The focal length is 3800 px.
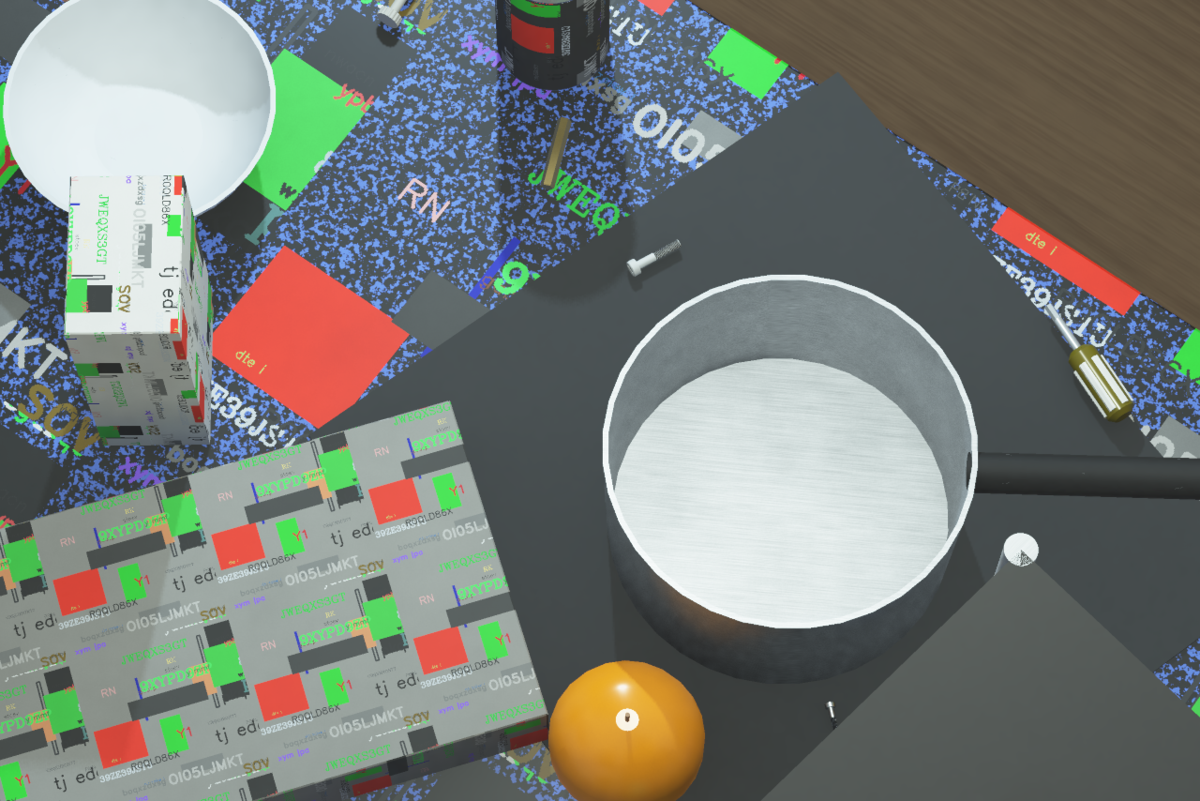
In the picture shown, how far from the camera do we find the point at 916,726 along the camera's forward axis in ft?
5.13

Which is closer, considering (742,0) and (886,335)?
(886,335)

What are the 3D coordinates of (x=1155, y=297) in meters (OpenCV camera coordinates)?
(0.431, -0.080, 2.947)

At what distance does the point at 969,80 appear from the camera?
9.878 ft

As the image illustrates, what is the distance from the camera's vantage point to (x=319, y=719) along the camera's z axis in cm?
203.4

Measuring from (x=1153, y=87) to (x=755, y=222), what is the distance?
0.90 meters

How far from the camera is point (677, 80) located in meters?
2.22

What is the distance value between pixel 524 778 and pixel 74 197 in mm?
399

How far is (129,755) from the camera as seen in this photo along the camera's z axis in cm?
202.7

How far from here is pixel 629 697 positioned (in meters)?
2.01

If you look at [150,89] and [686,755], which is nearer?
[686,755]

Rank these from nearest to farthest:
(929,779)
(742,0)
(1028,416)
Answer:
(929,779) → (1028,416) → (742,0)

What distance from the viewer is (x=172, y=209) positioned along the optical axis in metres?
2.01

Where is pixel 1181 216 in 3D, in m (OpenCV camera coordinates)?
(0.455, -0.144, 2.971)

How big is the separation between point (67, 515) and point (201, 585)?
0.08 metres

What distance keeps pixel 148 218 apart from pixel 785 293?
347 mm

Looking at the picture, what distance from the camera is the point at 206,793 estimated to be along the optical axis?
2.02m
